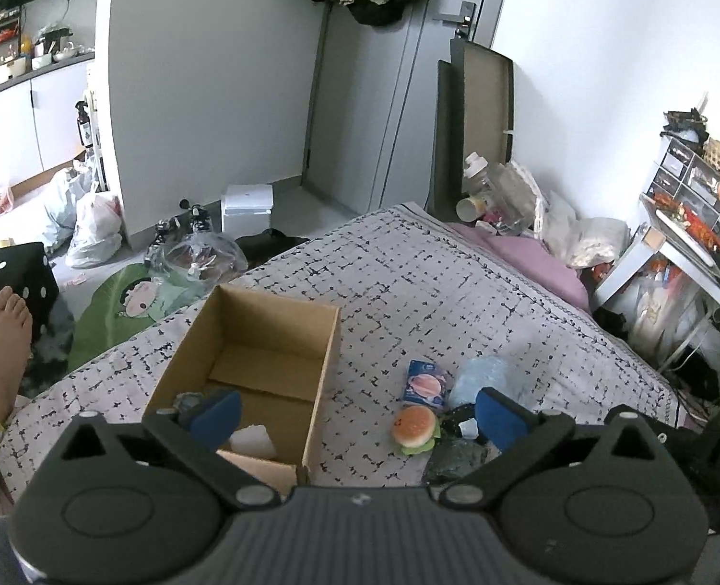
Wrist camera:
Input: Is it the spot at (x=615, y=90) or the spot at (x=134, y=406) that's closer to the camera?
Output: It's the spot at (x=134, y=406).
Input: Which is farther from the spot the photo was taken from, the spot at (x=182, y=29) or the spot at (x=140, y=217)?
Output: The spot at (x=140, y=217) sits farther back.
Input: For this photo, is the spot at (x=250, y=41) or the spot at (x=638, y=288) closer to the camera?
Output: I'd say the spot at (x=638, y=288).
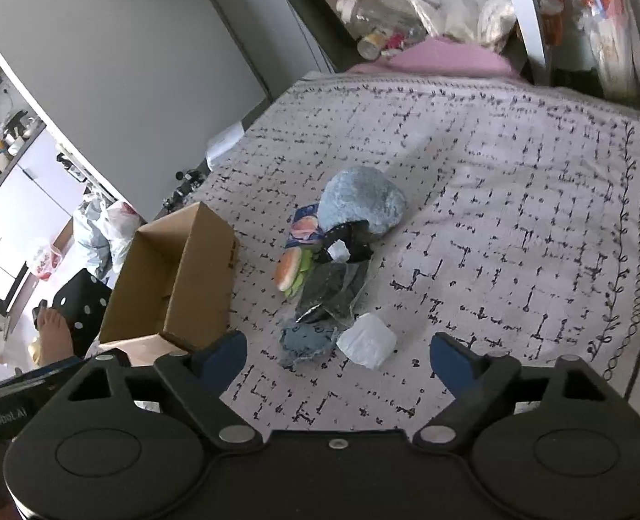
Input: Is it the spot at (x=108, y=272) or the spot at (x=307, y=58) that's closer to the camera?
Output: It's the spot at (x=307, y=58).
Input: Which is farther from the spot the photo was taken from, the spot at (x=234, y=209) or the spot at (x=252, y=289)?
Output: The spot at (x=234, y=209) sits farther back.
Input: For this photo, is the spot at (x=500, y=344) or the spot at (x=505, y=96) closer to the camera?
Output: I'd say the spot at (x=500, y=344).
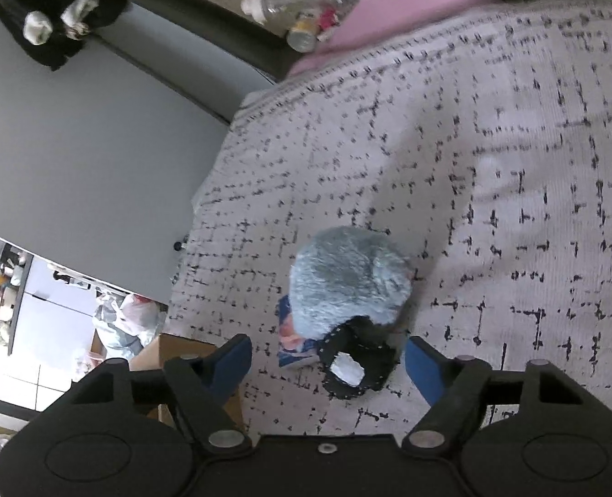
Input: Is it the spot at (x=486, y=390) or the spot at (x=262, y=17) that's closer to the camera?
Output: It's the spot at (x=486, y=390).
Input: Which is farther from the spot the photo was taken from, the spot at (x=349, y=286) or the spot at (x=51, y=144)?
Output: The spot at (x=51, y=144) sits farther back.
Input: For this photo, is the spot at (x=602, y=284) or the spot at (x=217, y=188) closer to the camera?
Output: I'd say the spot at (x=602, y=284).
